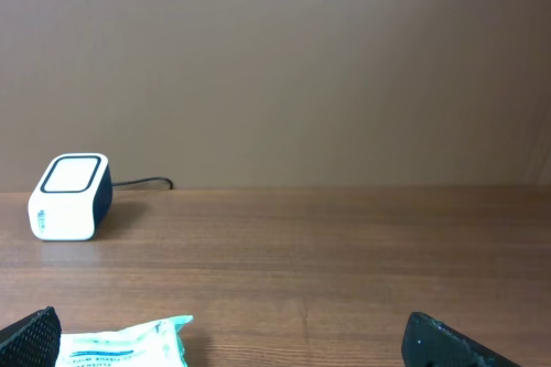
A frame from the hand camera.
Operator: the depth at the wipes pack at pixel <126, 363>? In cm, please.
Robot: It's roughly 27.2 cm from the lens.
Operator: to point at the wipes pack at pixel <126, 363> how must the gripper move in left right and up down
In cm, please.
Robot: You'd go 8.1 cm to the left and 15.7 cm down.
